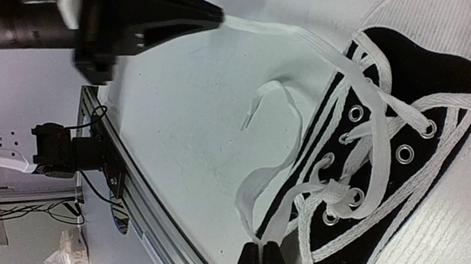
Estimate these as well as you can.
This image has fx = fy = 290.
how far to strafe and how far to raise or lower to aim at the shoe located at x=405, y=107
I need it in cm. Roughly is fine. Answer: Right: 6 centimetres, up: 3 centimetres.
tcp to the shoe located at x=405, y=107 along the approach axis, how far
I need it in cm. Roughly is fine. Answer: ~5 centimetres.
